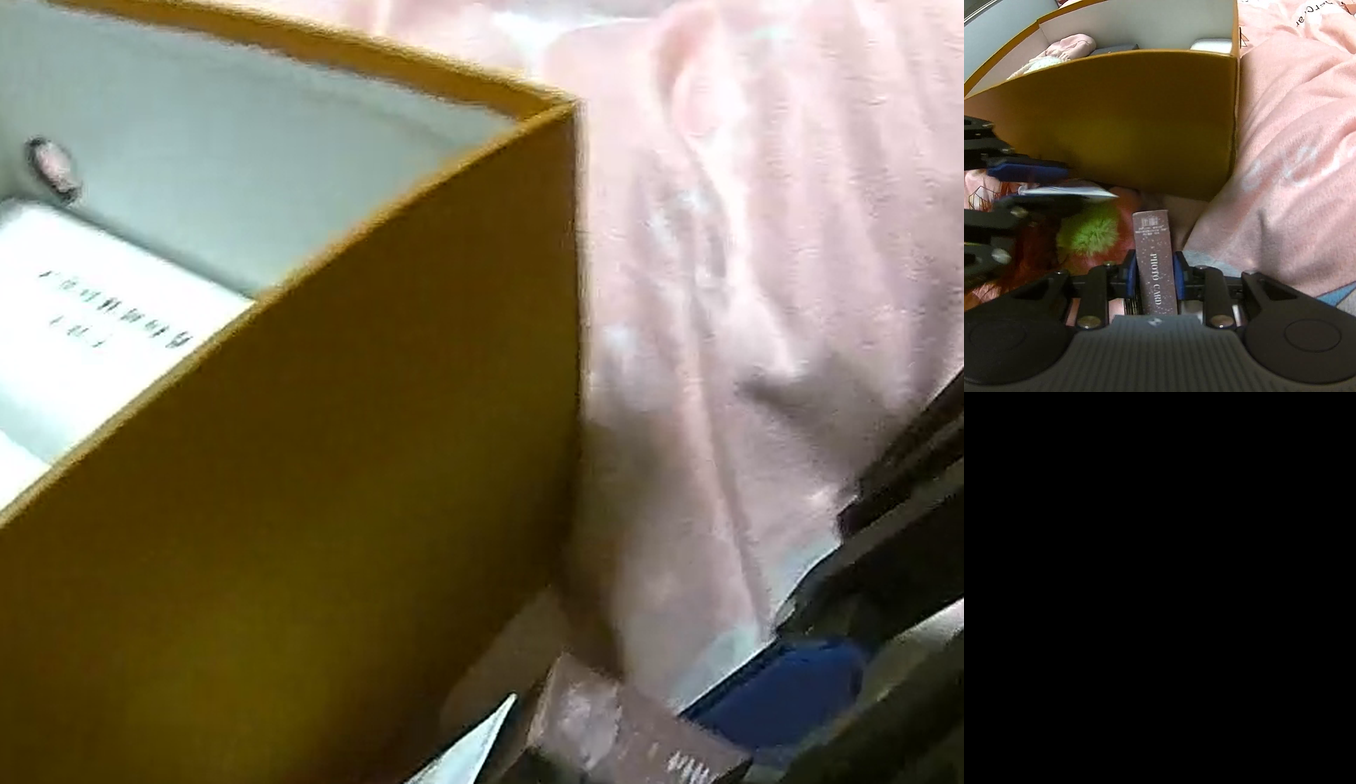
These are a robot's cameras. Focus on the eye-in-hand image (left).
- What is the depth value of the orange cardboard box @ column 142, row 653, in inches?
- 5.1 inches.
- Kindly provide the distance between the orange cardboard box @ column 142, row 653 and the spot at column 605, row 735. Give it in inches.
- 3.6 inches.
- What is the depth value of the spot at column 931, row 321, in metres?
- 0.177 metres.
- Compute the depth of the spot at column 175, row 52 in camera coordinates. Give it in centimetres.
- 21.5 centimetres.
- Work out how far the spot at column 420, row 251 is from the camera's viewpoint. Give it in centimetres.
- 14.5 centimetres.
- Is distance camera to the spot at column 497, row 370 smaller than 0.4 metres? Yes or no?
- Yes.
